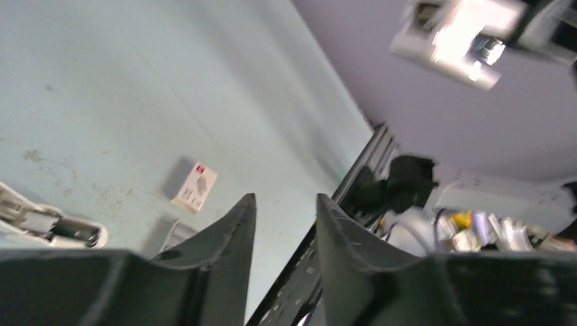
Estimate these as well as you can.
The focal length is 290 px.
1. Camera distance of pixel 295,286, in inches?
Roughly 15.8 inches from the viewpoint.
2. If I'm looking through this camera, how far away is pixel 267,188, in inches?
It's about 16.9 inches away.
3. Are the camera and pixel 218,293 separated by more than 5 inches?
No.
